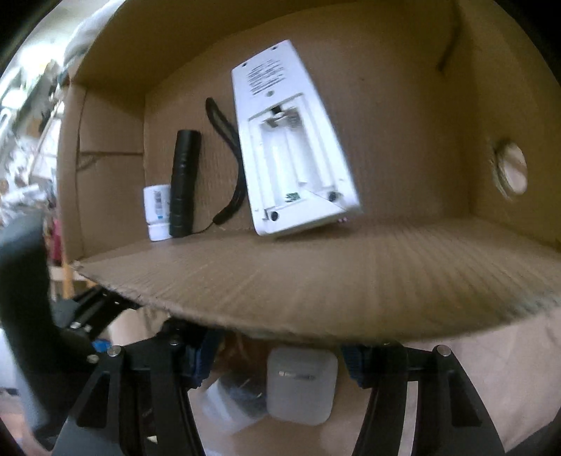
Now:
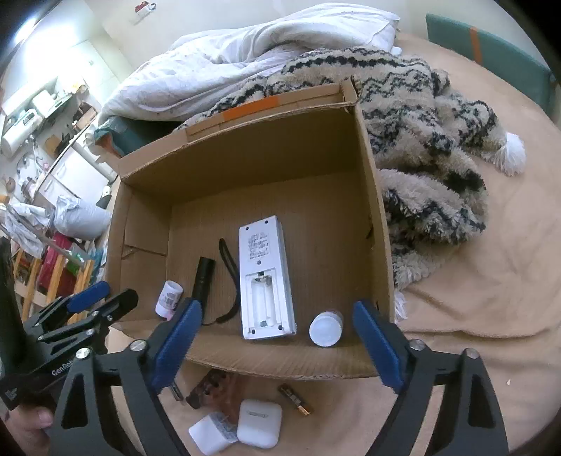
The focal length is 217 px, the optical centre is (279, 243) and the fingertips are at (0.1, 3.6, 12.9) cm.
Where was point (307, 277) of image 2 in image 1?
[358, 122]
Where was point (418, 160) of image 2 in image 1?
out of view
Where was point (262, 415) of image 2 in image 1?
[306, 376]
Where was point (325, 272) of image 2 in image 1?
[386, 112]
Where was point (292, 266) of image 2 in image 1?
[329, 107]
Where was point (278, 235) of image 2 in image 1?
[299, 58]
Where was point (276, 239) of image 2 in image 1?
[295, 61]
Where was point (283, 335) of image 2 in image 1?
[342, 212]
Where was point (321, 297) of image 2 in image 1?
[387, 153]
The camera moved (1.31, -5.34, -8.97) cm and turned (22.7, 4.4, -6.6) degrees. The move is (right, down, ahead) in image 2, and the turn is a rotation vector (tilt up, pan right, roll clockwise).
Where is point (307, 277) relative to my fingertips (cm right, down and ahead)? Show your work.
In image 1: (358, 122)
Lens distortion: too large to triangulate
Depth by eye ≈ 21.6 cm
Right of the camera ≈ 2.9 cm
Down from the camera ≈ 3.5 cm
Offset = (right, down, depth) − fingertips = (2.9, 3.5, 21.6) − (0.1, 3.6, 12.9) = (2.8, -0.1, 8.7) cm
Between the fingers? no
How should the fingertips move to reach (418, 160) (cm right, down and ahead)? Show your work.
In image 1: out of view, so can't triangulate
Depth by eye ≈ 18.0 cm
Right of the camera ≈ 14.5 cm
Down from the camera ≈ -8.7 cm
Offset = (right, down, depth) − fingertips = (14.5, -8.7, 18.0) − (0.1, 3.6, 12.9) = (14.4, -12.3, 5.1) cm
Between the fingers? no
